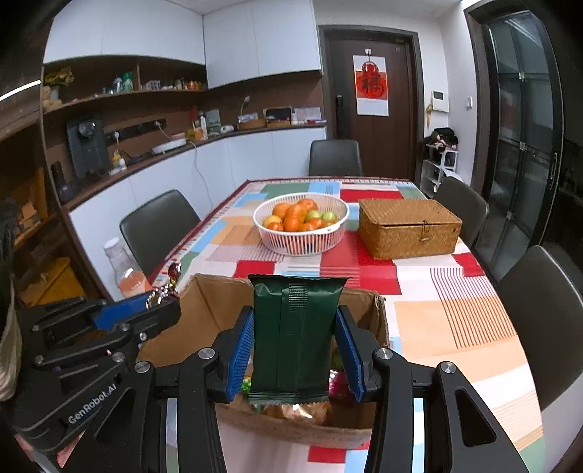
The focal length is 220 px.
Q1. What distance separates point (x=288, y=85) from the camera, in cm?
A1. 169.7 cm

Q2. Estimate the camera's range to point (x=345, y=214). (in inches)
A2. 23.4 in

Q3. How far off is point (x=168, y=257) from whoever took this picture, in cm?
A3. 58.3 cm

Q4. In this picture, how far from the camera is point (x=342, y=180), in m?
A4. 1.047 m

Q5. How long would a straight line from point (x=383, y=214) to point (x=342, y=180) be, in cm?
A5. 60.6 cm

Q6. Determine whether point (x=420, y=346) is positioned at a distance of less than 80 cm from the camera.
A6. Yes

